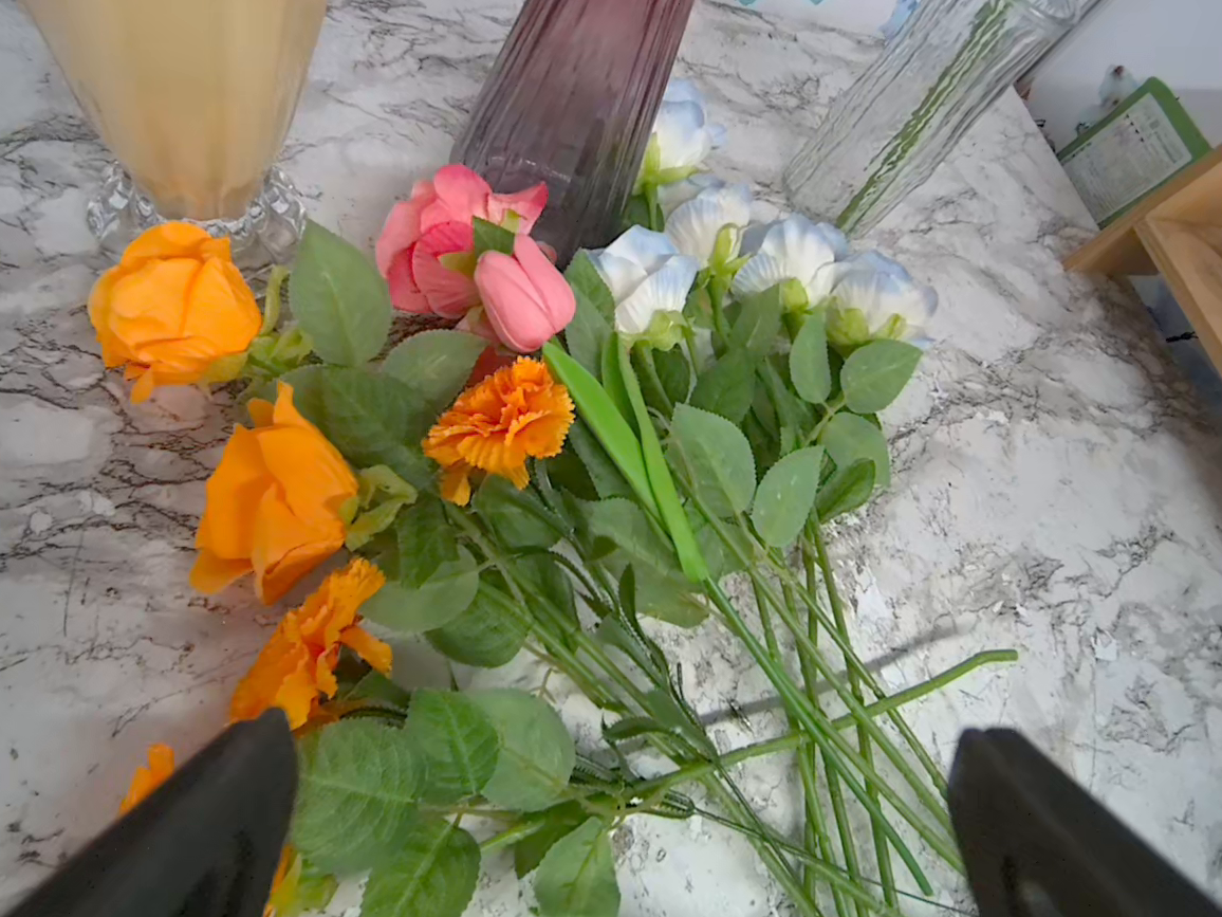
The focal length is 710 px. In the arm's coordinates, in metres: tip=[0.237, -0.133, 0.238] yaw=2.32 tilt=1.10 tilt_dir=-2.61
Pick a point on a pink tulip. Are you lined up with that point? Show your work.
Pink tulip: pixel (430, 234)
Going straight down, the gripper lands at: (403, 820)
Error right in the image: about -0.026 m, after correcting for the viewing angle (in raw pixels, the point is right of the landing spot)
Error up in the image: about 0.213 m
Image right, in the arm's axes = (cos(yaw), sin(yaw)) = (cos(2.32), sin(2.32)) = (-0.681, 0.732)
Image up, in the arm's axes = (-sin(yaw), cos(yaw)) = (-0.732, -0.681)
Move = error right * image right + error up * image up = -0.026 * (-0.681, 0.732) + 0.213 * (-0.732, -0.681) = (-0.138, -0.164) m
New position = tip + move = (0.237, -0.133) + (-0.138, -0.164) = (0.099, -0.297) m
Length of the move = sqrt((-0.138)^2 + (-0.164)^2) = 0.214 m
Lined up (within 0.02 m)? 0.214 >= 0.02, so no
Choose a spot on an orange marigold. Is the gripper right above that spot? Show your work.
Orange marigold: pixel (507, 419)
Going straight down, the gripper lands at: (403, 820)
Error right in the image: about 0.015 m
Error up in the image: about 0.124 m
Image right, in the arm's axes = (cos(yaw), sin(yaw)) = (cos(2.32), sin(2.32)) = (-0.681, 0.732)
Image up, in the arm's axes = (-sin(yaw), cos(yaw)) = (-0.732, -0.681)
Move = error right * image right + error up * image up = 0.015 * (-0.681, 0.732) + 0.124 * (-0.732, -0.681) = (-0.101, -0.073) m
New position = tip + move = (0.237, -0.133) + (-0.101, -0.073) = (0.136, -0.206) m
Length of the move = sqrt((-0.101)^2 + (-0.073)^2) = 0.125 m
Lined up (within 0.02 m)? 0.125 >= 0.02, so no
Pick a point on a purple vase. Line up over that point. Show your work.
Purple vase: pixel (550, 107)
Going straight down, the gripper lands at: (403, 820)
Error right in the image: about 0.014 m
Error up in the image: about 0.264 m
Image right, in the arm's axes = (cos(yaw), sin(yaw)) = (cos(2.32), sin(2.32)) = (-0.681, 0.732)
Image up, in the arm's axes = (-sin(yaw), cos(yaw)) = (-0.732, -0.681)
Move = error right * image right + error up * image up = 0.014 * (-0.681, 0.732) + 0.264 * (-0.732, -0.681) = (-0.203, -0.170) m
New position = tip + move = (0.237, -0.133) + (-0.203, -0.170) = (0.034, -0.303) m
Length of the move = sqrt((-0.203)^2 + (-0.170)^2) = 0.265 m
Lined up to begin with (within 0.02 m)? 0.265 >= 0.02, so no
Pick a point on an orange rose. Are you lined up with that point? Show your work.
Orange rose: pixel (177, 313)
Going straight down, the gripper lands at: (403, 820)
Error right in the image: about -0.114 m
Error up in the image: about 0.158 m
Image right, in the arm's axes = (cos(yaw), sin(yaw)) = (cos(2.32), sin(2.32)) = (-0.681, 0.732)
Image up, in the arm's axes = (-sin(yaw), cos(yaw)) = (-0.732, -0.681)
Move = error right * image right + error up * image up = -0.114 * (-0.681, 0.732) + 0.158 * (-0.732, -0.681) = (-0.038, -0.191) m
New position = tip + move = (0.237, -0.133) + (-0.038, -0.191) = (0.199, -0.324) m
Length of the move = sqrt((-0.038)^2 + (-0.191)^2) = 0.195 m
Lined up (within 0.02 m)? 0.195 >= 0.02, so no
